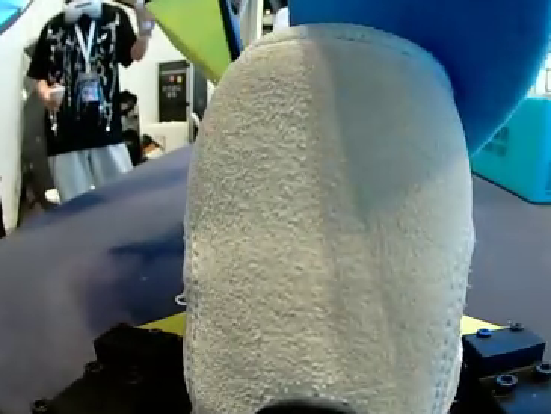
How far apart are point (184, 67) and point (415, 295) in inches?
190.01

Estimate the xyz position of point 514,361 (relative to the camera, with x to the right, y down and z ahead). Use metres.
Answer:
(0.060, 0.042, 0.058)

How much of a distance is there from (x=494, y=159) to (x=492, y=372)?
0.462m

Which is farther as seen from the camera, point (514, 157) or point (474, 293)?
point (514, 157)

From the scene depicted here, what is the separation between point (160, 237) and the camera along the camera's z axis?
10.83 inches

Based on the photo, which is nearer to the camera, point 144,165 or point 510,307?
point 510,307

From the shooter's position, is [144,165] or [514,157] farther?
[144,165]

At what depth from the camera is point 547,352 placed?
10.6 cm

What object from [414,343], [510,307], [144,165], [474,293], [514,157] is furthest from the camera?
[144,165]

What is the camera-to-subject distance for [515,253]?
0.687ft

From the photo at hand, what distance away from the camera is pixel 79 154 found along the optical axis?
1.135m

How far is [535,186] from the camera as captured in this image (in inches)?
12.18

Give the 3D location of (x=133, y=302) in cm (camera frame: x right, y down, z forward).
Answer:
(-9.1, 6.0, 18.1)

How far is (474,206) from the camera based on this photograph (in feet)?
1.063

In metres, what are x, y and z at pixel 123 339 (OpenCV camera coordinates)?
(-0.043, 0.037, 0.076)

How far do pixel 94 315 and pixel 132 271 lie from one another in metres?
0.056

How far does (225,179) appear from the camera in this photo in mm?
63

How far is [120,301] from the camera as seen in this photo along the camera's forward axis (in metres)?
0.181

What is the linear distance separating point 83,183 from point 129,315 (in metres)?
1.253

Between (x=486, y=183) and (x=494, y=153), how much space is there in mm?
51

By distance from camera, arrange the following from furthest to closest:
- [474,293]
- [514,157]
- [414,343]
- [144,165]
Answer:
[144,165], [514,157], [474,293], [414,343]

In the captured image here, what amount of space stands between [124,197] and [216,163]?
1.272 feet

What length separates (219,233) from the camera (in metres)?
0.063
